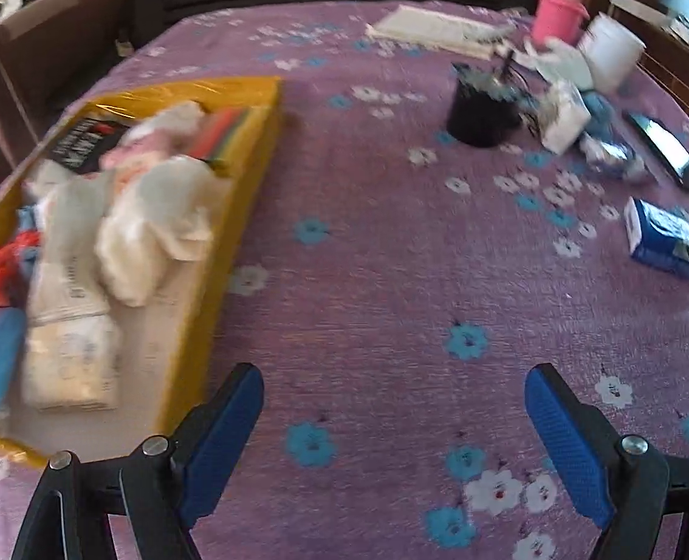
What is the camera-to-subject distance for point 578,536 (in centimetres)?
11.9

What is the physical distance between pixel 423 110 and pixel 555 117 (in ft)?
0.417

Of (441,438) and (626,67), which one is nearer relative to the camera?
(441,438)

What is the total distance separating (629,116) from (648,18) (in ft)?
3.383

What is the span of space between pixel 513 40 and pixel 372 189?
1.464 ft

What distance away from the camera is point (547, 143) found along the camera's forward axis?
0.961 feet

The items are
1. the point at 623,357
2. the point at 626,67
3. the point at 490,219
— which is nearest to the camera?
the point at 623,357

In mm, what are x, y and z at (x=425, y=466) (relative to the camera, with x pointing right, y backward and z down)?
(34, -151, 85)

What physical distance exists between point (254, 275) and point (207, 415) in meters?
0.137

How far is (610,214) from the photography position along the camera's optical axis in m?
0.247

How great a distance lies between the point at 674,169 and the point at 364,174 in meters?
0.360

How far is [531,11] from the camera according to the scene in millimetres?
1147

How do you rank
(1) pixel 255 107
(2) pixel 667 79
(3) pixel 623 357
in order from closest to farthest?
(3) pixel 623 357
(1) pixel 255 107
(2) pixel 667 79

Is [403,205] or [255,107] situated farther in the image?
[255,107]

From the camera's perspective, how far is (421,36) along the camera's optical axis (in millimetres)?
467

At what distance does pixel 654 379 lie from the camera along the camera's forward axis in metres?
0.162

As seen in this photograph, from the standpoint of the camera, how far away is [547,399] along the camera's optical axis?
3.44 inches

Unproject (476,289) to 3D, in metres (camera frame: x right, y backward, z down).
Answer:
(0.076, -0.208, 0.006)

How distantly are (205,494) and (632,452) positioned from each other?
0.093 m

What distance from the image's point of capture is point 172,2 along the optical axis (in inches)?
45.40

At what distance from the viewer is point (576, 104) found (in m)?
0.254

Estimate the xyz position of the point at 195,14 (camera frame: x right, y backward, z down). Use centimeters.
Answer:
(-67.6, -119.8, -109.7)

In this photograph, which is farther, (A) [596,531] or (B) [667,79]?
(B) [667,79]
